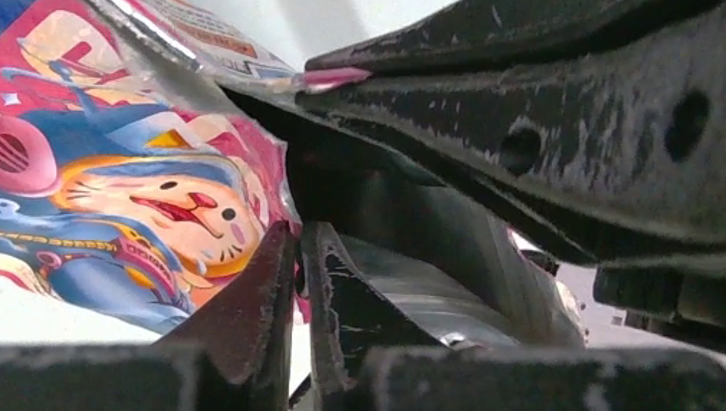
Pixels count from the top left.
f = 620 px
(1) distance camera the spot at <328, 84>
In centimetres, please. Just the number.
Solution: 13.8
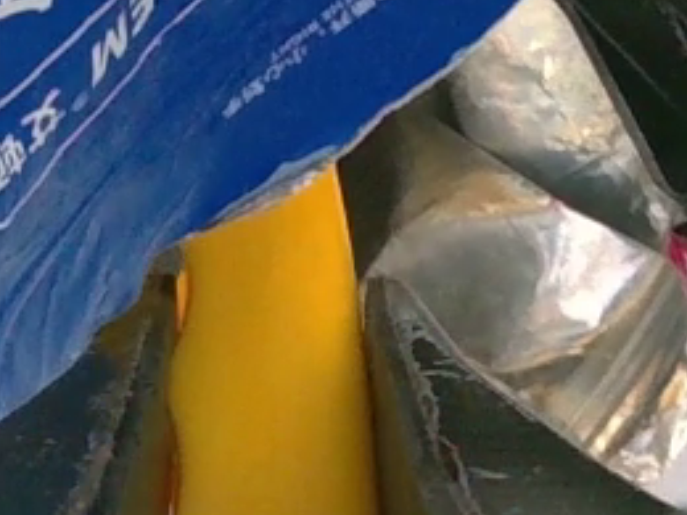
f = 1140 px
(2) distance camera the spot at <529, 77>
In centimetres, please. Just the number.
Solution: 25.7
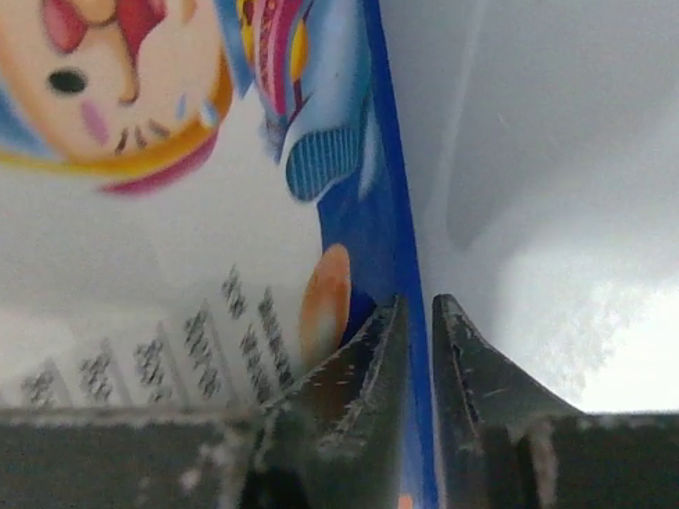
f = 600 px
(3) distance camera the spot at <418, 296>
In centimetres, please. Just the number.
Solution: 15.7
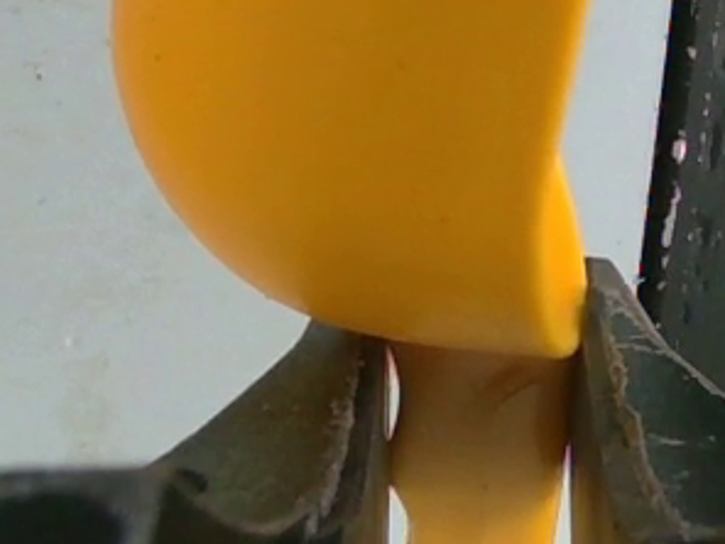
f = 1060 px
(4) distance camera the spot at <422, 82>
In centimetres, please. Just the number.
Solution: 7.9
